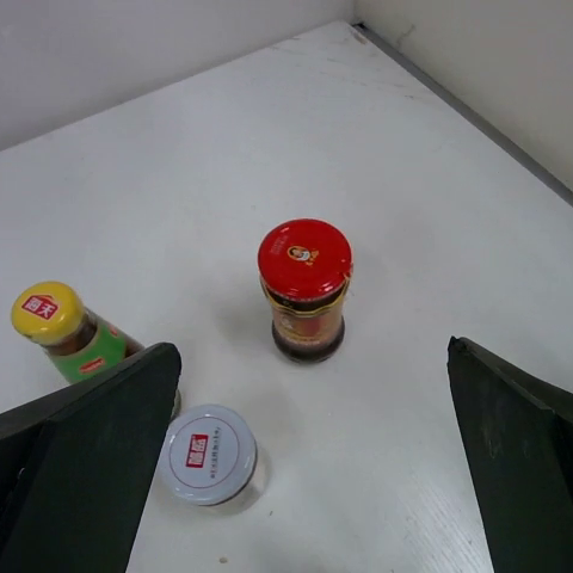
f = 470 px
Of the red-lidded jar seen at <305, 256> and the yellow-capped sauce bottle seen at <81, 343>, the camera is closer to the yellow-capped sauce bottle.
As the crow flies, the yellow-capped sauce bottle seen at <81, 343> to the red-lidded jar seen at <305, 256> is 14.7 centimeters.
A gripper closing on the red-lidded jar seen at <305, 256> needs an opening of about 5.7 centimeters.
